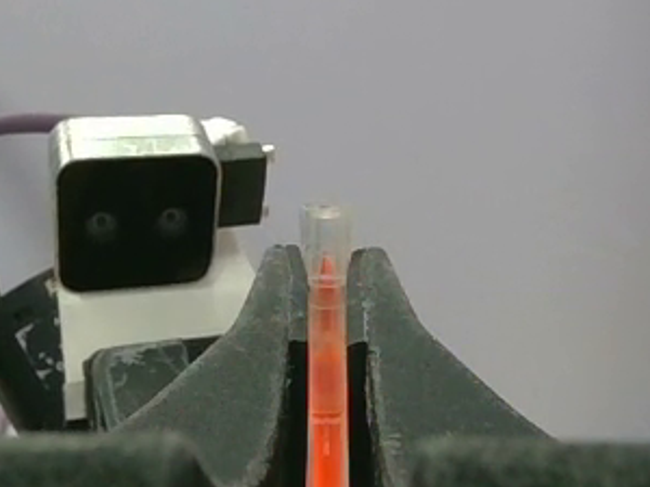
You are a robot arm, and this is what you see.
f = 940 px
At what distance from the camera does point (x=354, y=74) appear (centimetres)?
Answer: about 77.6cm
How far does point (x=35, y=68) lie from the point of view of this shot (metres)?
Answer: about 0.827m
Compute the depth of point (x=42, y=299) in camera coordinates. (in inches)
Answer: about 12.0in
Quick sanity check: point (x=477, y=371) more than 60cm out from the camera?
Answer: yes
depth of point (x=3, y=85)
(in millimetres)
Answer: about 837mm
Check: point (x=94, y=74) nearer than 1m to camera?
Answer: yes
